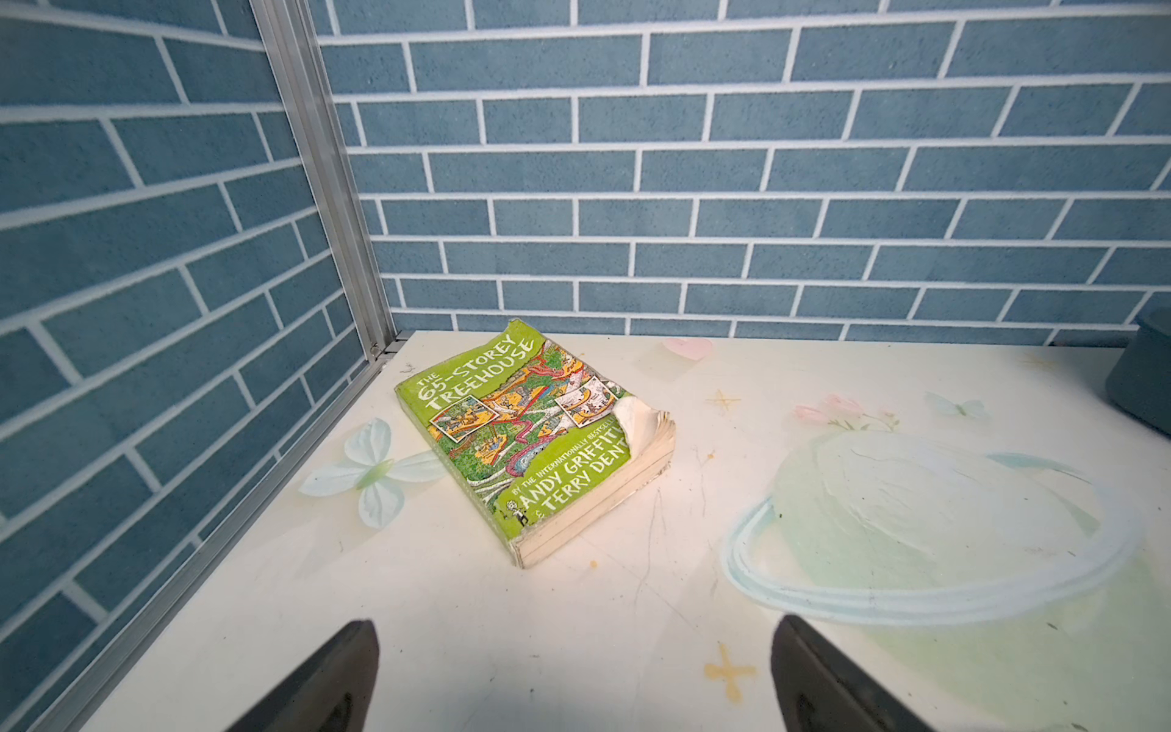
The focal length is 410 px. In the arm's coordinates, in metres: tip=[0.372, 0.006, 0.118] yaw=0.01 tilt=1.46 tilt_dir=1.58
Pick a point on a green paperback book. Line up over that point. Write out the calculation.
Green paperback book: pixel (533, 437)
Going straight down, the gripper lands: below the picture
Offset right in the picture ≈ -0.027 m
Offset up in the picture ≈ 0.165 m
Picture right, in the arm's axes = (cos(yaw), sin(yaw)) = (cos(0.01), sin(0.01)) = (1.000, 0.010)
Picture up, in the arm's axes = (-sin(yaw), cos(yaw)) = (-0.010, 1.000)
Move = offset right × picture right + offset up × picture up = -0.027 × (1.000, 0.010) + 0.165 × (-0.010, 1.000) = (-0.029, 0.165) m
New position = tip + move = (0.372, 0.006) + (-0.029, 0.165) = (0.343, 0.171) m
Distance to move = √((-0.029)² + 0.165²) = 0.168 m
Lined up to begin with (within 0.02 m)? 0.168 ≥ 0.02, so no
